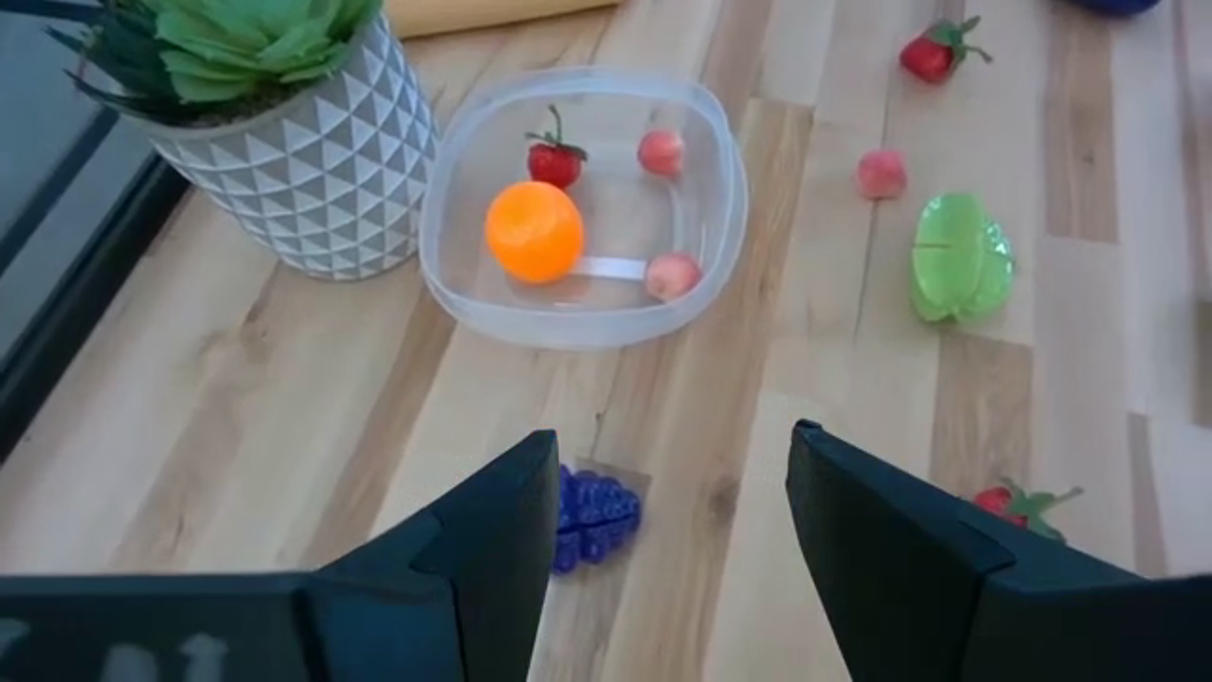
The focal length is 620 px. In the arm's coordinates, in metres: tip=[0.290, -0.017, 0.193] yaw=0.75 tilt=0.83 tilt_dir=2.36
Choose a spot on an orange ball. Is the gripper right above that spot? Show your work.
Orange ball: pixel (534, 230)
Spot straight below the gripper: (654, 585)
Gap right in the image ≈ -0.058 m
Gap up in the image ≈ 0.168 m
Image right, in the arm's axes = (cos(yaw), sin(yaw)) = (cos(0.75), sin(0.75)) = (0.732, 0.682)
Image up, in the arm's axes = (-sin(yaw), cos(yaw)) = (-0.682, 0.732)
Move = gap right × image right + gap up × image up = -0.058 × (0.732, 0.682) + 0.168 × (-0.682, 0.732) = (-0.157, 0.083) m
New position = tip + move = (0.290, -0.017) + (-0.157, 0.083) = (0.133, 0.066) m
Length of the move = √((-0.157)² + 0.083²) = 0.178 m
Lined up (within 0.02 m)? 0.178 ≥ 0.02, so no
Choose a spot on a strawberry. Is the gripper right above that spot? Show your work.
Strawberry: pixel (552, 161)
Spot straight below the gripper: (654, 585)
Gap right in the image ≈ -0.053 m
Gap up in the image ≈ 0.227 m
Image right, in the arm's axes = (cos(yaw), sin(yaw)) = (cos(0.75), sin(0.75)) = (0.732, 0.682)
Image up, in the arm's axes = (-sin(yaw), cos(yaw)) = (-0.682, 0.732)
Move = gap right × image right + gap up × image up = -0.053 × (0.732, 0.682) + 0.227 × (-0.682, 0.732) = (-0.194, 0.130) m
New position = tip + move = (0.290, -0.017) + (-0.194, 0.130) = (0.096, 0.113) m
Length of the move = √((-0.194)² + 0.130²) = 0.234 m
Lined up (within 0.02 m)? 0.234 ≥ 0.02, so no
